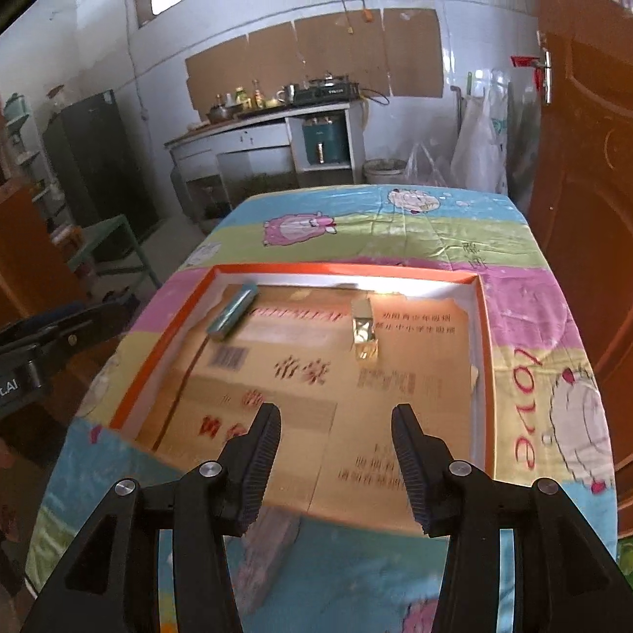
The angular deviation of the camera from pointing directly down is 47 degrees.
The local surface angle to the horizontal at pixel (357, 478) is 0 degrees.
